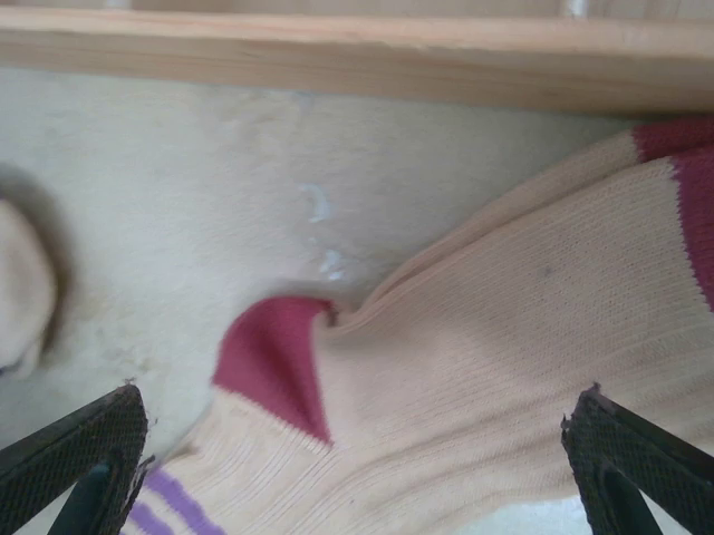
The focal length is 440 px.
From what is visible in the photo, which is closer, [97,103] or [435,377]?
[435,377]

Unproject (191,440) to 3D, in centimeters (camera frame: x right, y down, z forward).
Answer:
(-6.7, 7.2, 17.9)

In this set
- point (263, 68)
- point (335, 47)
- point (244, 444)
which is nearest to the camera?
point (335, 47)

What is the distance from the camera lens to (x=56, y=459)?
2.64 inches

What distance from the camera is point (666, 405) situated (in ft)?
0.402

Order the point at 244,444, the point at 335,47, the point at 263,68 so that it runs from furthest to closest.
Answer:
the point at 244,444 → the point at 263,68 → the point at 335,47

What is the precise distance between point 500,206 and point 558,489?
8.7 centimetres

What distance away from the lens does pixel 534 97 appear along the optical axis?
11.5cm

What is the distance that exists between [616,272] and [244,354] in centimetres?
11.6

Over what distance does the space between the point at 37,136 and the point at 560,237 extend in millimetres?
215

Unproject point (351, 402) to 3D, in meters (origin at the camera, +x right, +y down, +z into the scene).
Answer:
(-0.001, 0.045, 0.143)

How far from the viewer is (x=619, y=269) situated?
0.119 m

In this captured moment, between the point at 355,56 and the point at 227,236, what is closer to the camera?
the point at 355,56

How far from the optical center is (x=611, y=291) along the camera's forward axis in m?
0.123

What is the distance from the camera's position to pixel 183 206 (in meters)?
0.171

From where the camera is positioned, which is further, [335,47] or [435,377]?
[435,377]

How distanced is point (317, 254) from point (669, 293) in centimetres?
10.5

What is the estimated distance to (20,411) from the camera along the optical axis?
0.695ft

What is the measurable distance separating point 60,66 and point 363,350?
0.163m

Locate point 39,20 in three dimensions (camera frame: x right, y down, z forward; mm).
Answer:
(-87, -67, 120)

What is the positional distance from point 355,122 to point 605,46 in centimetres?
8.1

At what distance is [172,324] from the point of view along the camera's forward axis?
0.178 m

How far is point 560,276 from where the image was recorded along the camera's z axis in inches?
5.04
